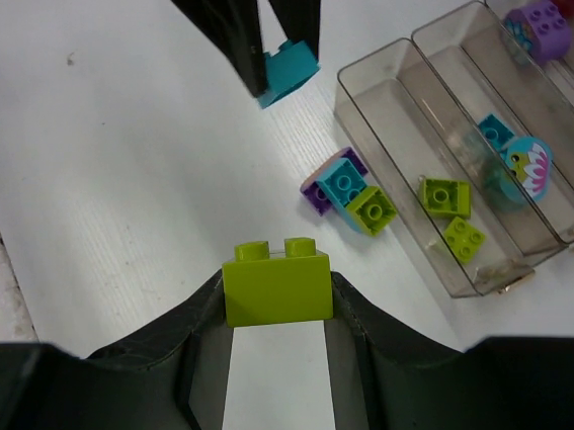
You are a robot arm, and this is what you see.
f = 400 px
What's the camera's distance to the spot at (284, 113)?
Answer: 416 mm
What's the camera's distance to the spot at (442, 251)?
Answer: 335 mm
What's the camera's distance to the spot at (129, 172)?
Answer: 407 mm
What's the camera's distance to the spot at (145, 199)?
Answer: 399 mm
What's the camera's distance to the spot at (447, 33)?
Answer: 399 mm
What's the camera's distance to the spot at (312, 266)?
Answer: 117 mm
